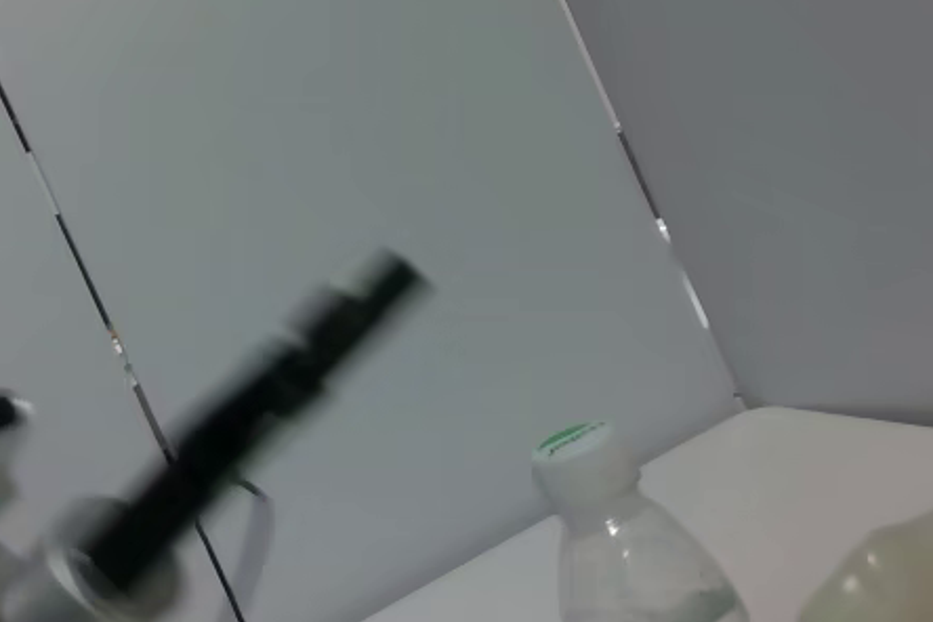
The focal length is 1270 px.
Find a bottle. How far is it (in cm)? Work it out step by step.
Location: (654, 614)
Endpoints: (561, 605), (705, 551)
Size in the image = sqrt((705 - 561)**2 + (605 - 551)**2) = 154 px
True size ~ 5.0 cm
Distance from the camera = focal length * true size / size in the image = 1270 * 5.0 / 154 = 41.2 cm
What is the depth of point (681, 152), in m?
0.90
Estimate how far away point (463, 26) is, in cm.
92.9
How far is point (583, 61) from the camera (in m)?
0.95
